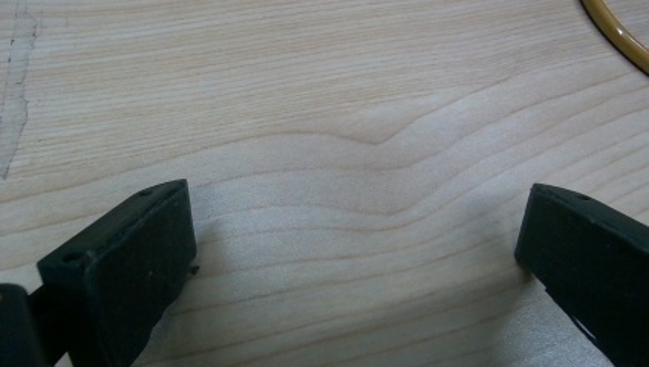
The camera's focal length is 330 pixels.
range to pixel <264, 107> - 12.5 centimeters
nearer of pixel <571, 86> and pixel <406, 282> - pixel <406, 282>
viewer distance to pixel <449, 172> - 11.4 centimeters
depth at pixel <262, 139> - 11.9 centimeters
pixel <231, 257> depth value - 10.3 centimeters
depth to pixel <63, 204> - 10.9 centimeters
